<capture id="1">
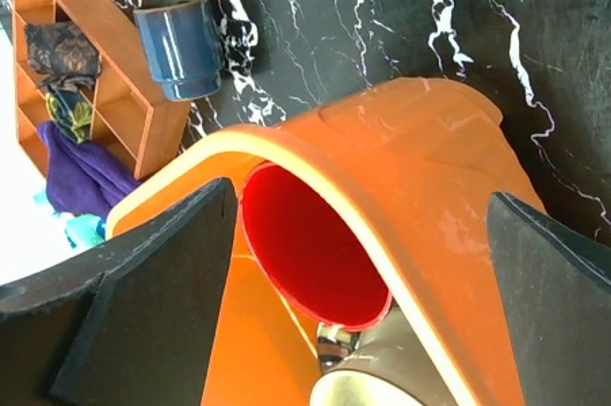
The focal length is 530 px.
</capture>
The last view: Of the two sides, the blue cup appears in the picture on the left.
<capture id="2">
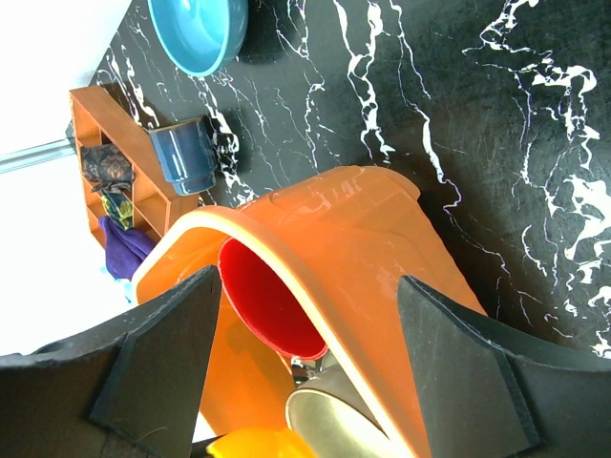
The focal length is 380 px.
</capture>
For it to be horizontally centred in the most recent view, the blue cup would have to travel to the right.
